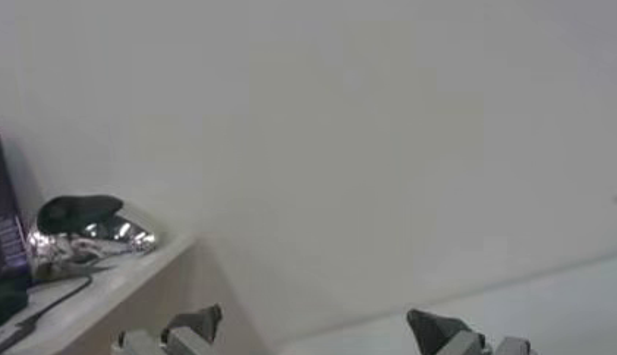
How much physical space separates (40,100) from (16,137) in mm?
73

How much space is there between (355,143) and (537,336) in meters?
0.33

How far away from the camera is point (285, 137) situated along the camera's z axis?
0.68 m

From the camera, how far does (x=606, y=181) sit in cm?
63.3

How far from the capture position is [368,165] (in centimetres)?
67.3

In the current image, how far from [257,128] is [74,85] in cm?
28.7

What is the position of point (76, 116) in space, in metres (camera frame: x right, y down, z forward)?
(-0.350, -0.092, 0.722)

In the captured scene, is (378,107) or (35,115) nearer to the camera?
(378,107)

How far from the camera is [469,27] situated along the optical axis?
2.065 feet

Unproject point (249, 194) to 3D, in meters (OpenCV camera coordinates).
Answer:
(-0.086, 0.025, 0.703)

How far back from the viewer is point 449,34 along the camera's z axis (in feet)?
2.08

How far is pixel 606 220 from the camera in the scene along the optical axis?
639mm

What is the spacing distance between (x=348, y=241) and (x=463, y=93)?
0.26 m

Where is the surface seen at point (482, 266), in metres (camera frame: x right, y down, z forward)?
(0.242, 0.123, 0.669)

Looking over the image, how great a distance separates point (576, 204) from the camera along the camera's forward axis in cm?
64.1

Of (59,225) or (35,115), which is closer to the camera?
(59,225)

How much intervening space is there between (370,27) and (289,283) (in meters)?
0.38

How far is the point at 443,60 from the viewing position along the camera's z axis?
0.64m

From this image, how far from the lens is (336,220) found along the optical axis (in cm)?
69.0

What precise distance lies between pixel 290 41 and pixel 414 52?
0.541 ft

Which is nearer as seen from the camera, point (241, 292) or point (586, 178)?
point (586, 178)
